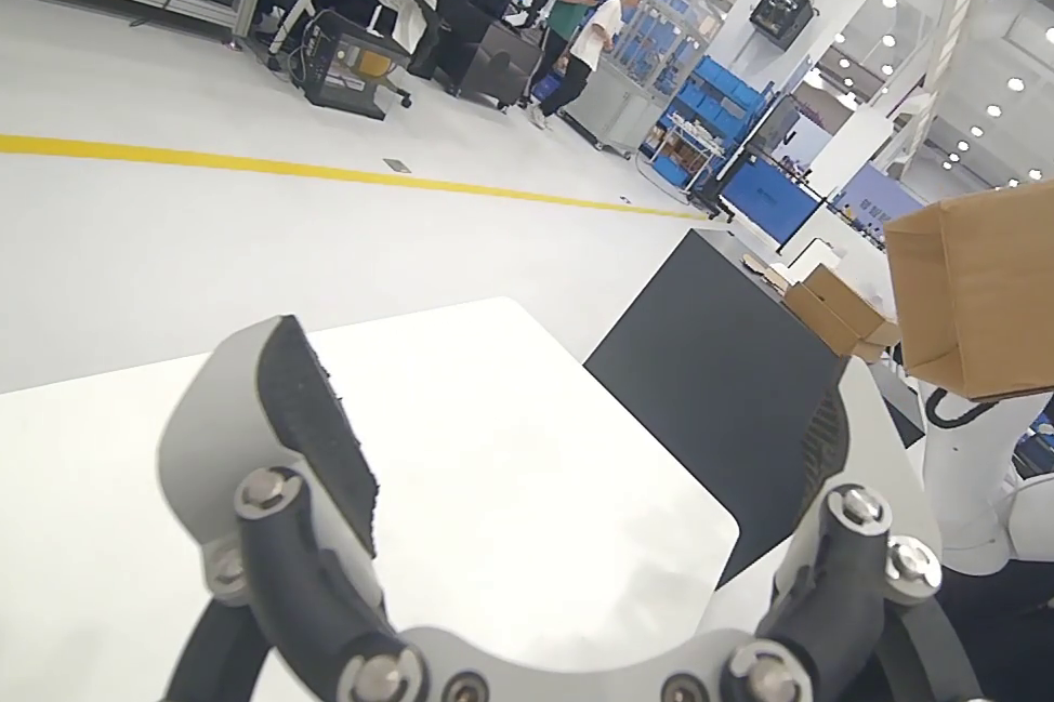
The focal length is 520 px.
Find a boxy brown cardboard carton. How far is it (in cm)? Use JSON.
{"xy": [1046, 283], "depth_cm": 19.3}
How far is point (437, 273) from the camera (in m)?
2.21
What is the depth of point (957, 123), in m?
6.11
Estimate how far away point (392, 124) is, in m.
3.12
